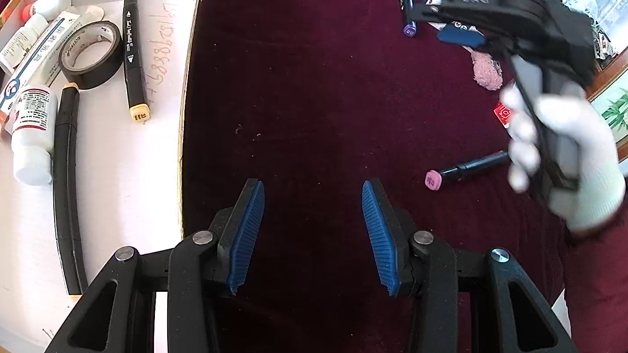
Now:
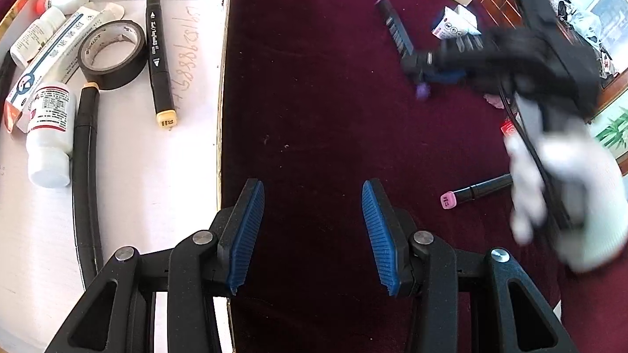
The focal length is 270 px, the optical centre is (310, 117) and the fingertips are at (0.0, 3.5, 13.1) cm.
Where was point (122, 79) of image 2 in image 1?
[100, 78]
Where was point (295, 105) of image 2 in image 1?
[271, 95]
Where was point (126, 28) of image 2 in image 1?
[104, 28]
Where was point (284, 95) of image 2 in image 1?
[260, 85]
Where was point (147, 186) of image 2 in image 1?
[122, 180]
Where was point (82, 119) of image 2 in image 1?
[62, 118]
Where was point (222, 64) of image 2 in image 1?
[187, 55]
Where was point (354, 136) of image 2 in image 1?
[336, 125]
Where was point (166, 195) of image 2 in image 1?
[139, 188]
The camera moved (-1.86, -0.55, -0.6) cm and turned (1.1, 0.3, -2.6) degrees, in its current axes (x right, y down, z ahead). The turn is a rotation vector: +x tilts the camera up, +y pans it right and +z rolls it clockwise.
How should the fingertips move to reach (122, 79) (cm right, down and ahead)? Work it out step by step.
Match in image 1: (100, 78)
Lens distortion: too large to triangulate
Estimated depth: about 15.6 cm
Right of the camera: about -13.3 cm
Down from the camera: about -2.7 cm
From the fingertips = (right, down, depth) - fingertips = (-13.3, -2.7, 15.6) - (0.0, 3.5, 13.1) = (-13.3, -6.2, 2.5) cm
Between the fingers? no
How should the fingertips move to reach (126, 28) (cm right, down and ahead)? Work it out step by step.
Match in image 1: (104, 28)
Lens distortion: too large to triangulate
Estimated depth: about 16.8 cm
Right of the camera: about -14.5 cm
Down from the camera: about -7.0 cm
From the fingertips = (right, down, depth) - fingertips = (-14.5, -7.0, 16.8) - (0.0, 3.5, 13.1) = (-14.5, -10.5, 3.7) cm
Between the fingers? no
